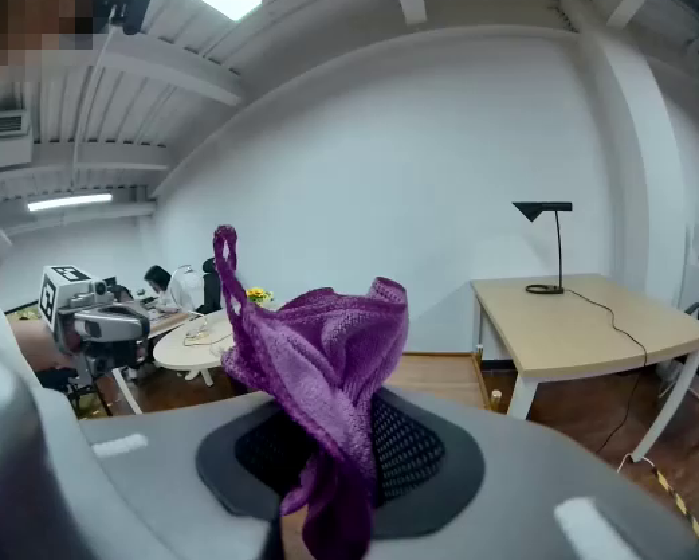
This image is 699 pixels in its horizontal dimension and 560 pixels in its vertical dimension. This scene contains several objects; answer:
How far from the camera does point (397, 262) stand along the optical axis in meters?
1.430

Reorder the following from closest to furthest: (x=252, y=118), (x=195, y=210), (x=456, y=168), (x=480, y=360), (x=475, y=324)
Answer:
(x=480, y=360)
(x=456, y=168)
(x=475, y=324)
(x=252, y=118)
(x=195, y=210)

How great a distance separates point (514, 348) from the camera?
483 millimetres

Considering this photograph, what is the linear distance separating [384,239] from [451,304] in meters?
0.668

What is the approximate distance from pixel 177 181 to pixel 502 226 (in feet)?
12.817

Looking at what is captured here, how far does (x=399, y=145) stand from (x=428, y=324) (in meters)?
1.299

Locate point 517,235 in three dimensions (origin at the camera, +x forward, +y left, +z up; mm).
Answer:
(1066, -1076, 291)

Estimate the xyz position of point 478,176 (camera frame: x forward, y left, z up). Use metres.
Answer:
(1.083, -0.819, 0.663)

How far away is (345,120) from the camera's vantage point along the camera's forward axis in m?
1.309

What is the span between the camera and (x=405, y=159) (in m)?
1.235

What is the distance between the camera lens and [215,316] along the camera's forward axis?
121.9 centimetres

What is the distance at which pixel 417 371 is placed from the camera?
0.621 m

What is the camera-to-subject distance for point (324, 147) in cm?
142.8

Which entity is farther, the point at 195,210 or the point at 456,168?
the point at 195,210

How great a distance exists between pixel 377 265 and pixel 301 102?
5.055ft

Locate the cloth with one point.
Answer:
(322, 357)

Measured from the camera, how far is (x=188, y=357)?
2.223ft

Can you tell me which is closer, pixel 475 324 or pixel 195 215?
pixel 475 324
